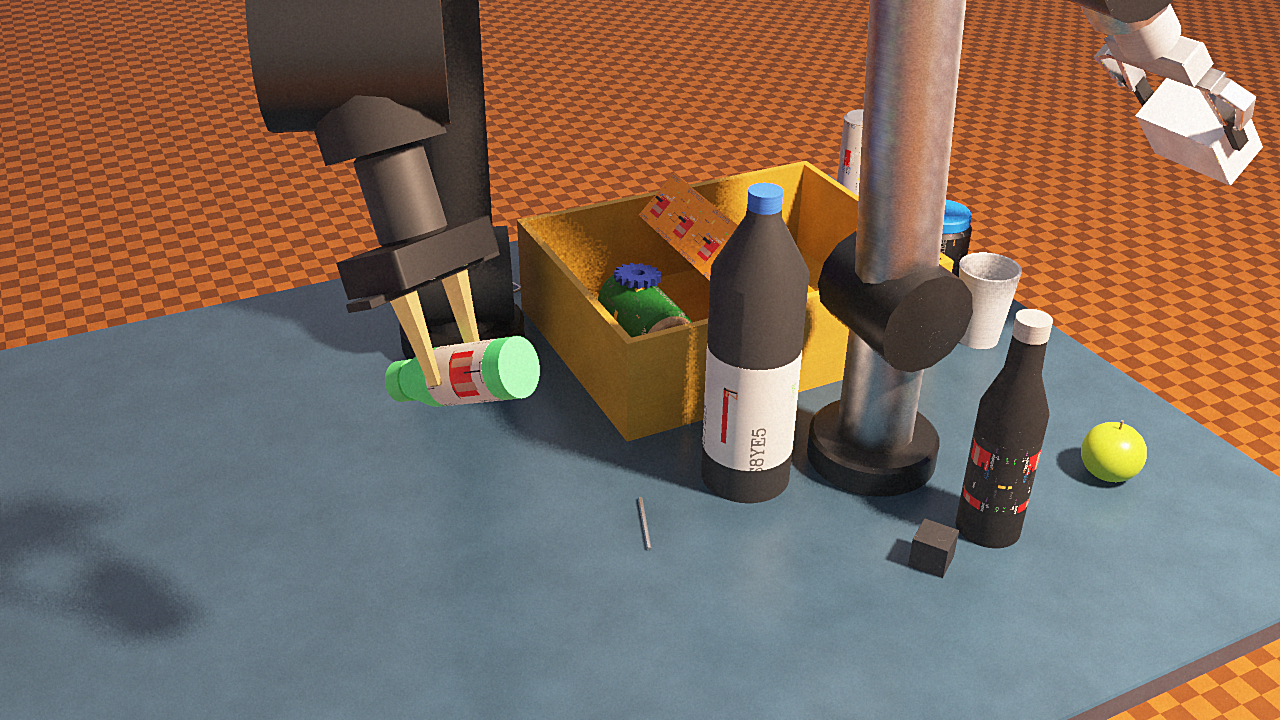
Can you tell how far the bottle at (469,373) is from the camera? 80 cm
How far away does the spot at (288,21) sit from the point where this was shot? 73 cm
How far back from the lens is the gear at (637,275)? 135 cm
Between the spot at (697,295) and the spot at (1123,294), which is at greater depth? the spot at (1123,294)
